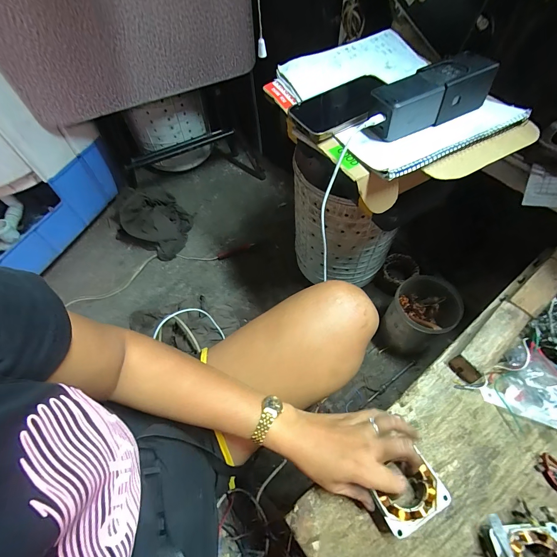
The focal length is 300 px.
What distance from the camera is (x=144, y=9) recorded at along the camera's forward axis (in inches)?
25.12

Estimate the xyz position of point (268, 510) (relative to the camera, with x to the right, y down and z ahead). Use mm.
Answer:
(-21, 472, 601)

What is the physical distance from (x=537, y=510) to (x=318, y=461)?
0.870 feet

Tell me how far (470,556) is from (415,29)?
2.634 feet

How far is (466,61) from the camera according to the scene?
40.0 centimetres

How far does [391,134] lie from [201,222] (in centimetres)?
74.7

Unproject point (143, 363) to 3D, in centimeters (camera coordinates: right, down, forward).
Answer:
(-14.8, 9.4, 32.5)

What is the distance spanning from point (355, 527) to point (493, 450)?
0.198 m

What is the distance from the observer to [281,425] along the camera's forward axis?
33.3 centimetres

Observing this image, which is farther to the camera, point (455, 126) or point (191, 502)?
point (455, 126)

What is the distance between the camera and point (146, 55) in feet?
2.308

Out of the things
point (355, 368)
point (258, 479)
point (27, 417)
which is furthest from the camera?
point (258, 479)

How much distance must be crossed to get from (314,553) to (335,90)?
24.10 inches

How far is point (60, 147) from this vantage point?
2.528 ft

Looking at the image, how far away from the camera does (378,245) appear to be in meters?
0.652

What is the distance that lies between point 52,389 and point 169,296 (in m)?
0.700

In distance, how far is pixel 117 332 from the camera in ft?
1.069

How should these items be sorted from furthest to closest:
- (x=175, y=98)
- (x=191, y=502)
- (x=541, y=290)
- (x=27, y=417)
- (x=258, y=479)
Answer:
(x=175, y=98), (x=258, y=479), (x=541, y=290), (x=191, y=502), (x=27, y=417)

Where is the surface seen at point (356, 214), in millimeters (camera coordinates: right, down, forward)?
(144, -117, 554)

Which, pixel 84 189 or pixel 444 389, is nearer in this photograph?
pixel 444 389

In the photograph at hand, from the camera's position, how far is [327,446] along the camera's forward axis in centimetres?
32.4

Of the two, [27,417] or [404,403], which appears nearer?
[27,417]

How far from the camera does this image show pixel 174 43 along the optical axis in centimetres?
68.5
